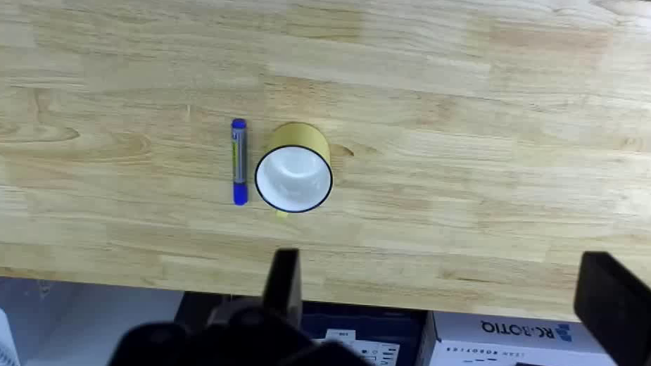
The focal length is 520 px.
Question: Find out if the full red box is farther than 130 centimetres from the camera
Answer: Not visible

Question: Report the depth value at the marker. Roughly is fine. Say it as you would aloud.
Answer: Seventy-one centimetres

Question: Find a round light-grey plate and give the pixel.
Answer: Not in this picture

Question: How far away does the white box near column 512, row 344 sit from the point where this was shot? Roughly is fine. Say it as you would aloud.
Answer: One hundred ten centimetres

